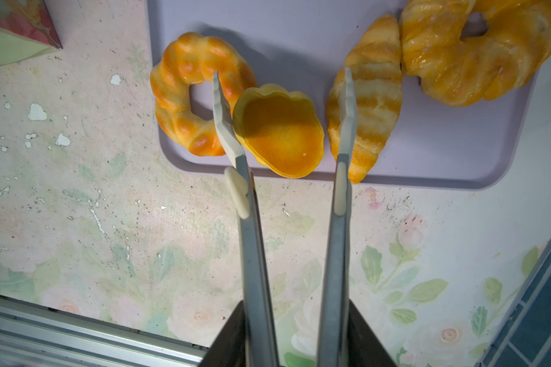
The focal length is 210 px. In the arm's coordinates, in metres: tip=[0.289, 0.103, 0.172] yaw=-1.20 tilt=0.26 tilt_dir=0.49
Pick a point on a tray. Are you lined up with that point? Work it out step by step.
Tray: pixel (451, 147)
Where the gripper would land: (293, 207)
Offset right in the picture ≈ 0.176 m
Offset up in the picture ≈ 0.068 m
Picture right, in the arm's axes = (cos(yaw), sin(yaw)) = (cos(-1.20), sin(-1.20)) = (0.362, -0.932)
Picture up, in the arm's axes = (-sin(yaw), cos(yaw)) = (0.932, 0.362)
Move = offset right · picture right + offset up · picture up = 0.176 · (0.362, -0.932) + 0.068 · (0.932, 0.362) = (0.127, -0.139) m
Target = tip + move = (0.289, 0.103) + (0.127, -0.139) = (0.416, -0.036) m
Distance to move = √(0.127² + (-0.139)²) = 0.188 m
Lined up (within 0.02 m)? 0.188 ≥ 0.02, so no
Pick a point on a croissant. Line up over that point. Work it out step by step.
Croissant: pixel (371, 60)
Where the gripper would land: (293, 207)
Offset right in the picture ≈ 0.068 m
Offset up in the picture ≈ 0.137 m
Picture right, in the arm's axes = (cos(yaw), sin(yaw)) = (cos(-1.20), sin(-1.20)) = (0.362, -0.932)
Picture up, in the arm's axes = (-sin(yaw), cos(yaw)) = (0.932, 0.362)
Move = offset right · picture right + offset up · picture up = 0.068 · (0.362, -0.932) + 0.137 · (0.932, 0.362) = (0.152, -0.014) m
Target = tip + move = (0.289, 0.103) + (0.152, -0.014) = (0.441, 0.089) m
Distance to move = √(0.152² + (-0.014)²) = 0.153 m
Lined up before moving (within 0.02 m)? 0.153 ≥ 0.02, so no
